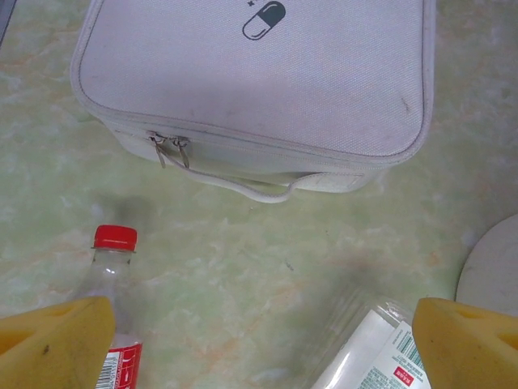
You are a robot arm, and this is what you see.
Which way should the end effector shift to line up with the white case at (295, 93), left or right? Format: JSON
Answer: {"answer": "right"}
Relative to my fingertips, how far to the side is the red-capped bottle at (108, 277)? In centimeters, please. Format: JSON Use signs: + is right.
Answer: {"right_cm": -13.0}
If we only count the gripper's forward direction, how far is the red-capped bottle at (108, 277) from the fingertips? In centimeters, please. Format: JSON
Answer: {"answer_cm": 12.7}
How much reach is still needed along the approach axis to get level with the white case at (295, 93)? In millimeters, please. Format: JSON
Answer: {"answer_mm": 157}
